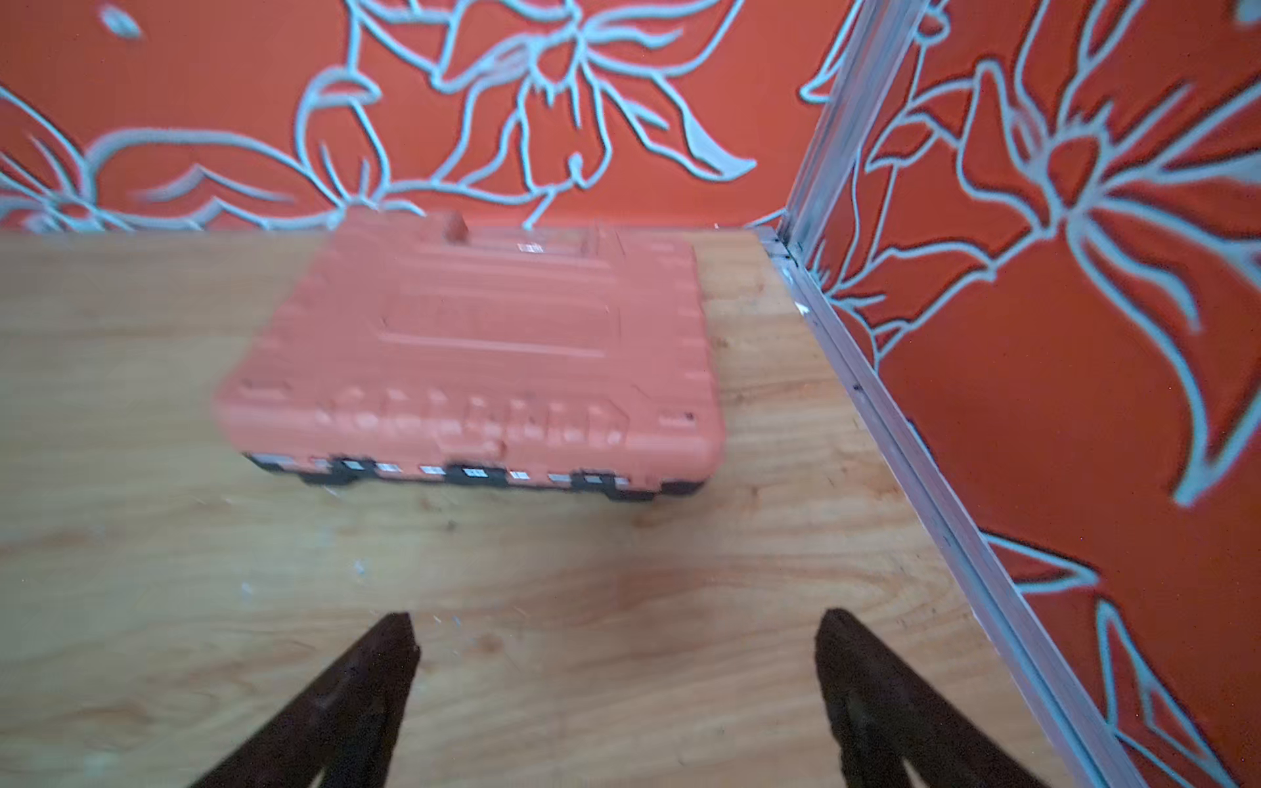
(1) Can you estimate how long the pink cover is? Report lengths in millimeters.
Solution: roughly 260 millimeters
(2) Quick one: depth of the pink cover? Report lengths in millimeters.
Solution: roughly 256 millimeters
